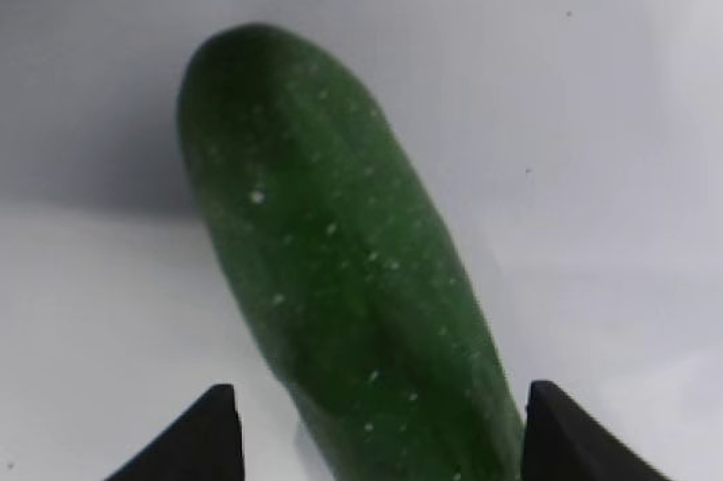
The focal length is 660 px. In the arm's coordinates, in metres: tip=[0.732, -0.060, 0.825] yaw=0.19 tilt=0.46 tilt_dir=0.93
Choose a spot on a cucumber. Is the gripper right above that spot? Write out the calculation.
Cucumber: pixel (350, 285)
Going straight down, the gripper lands at: (381, 428)
Gap right in the image ~ -0.007 m
Gap up in the image ~ 0.027 m
Image right, in the arm's axes = (cos(yaw), sin(yaw)) = (cos(0.19), sin(0.19)) = (0.982, 0.189)
Image up, in the arm's axes = (-sin(yaw), cos(yaw)) = (-0.189, 0.982)
Move = gap right * image right + gap up * image up = -0.007 * (0.982, 0.189) + 0.027 * (-0.189, 0.982) = (-0.012, 0.025) m
New position = tip + move = (0.732, -0.060) + (-0.012, 0.025) = (0.720, -0.035) m
Length of the move = sqrt((-0.012)**2 + 0.025**2) = 0.028 m
Lined up (within 0.02 m)? 0.028 >= 0.02, so no
